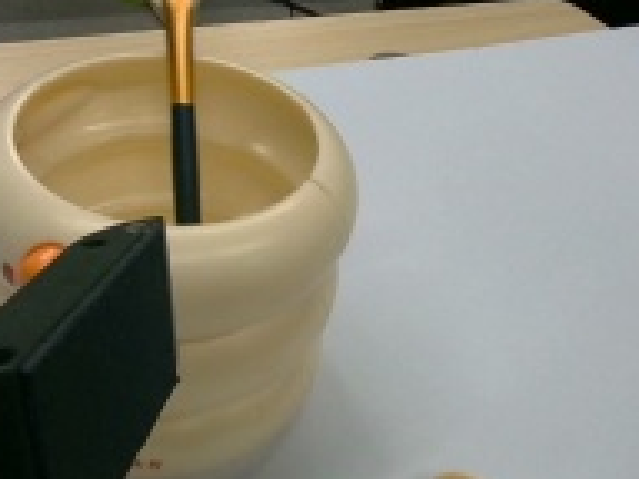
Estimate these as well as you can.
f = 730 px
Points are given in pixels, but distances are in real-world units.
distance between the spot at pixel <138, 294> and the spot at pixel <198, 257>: 7.8 centimeters
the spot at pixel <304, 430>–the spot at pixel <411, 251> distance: 10.7 centimeters
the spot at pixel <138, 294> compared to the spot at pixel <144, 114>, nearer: the spot at pixel <138, 294>
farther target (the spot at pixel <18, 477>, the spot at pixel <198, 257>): the spot at pixel <198, 257>
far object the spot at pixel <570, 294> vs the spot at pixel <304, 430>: the spot at pixel <570, 294>
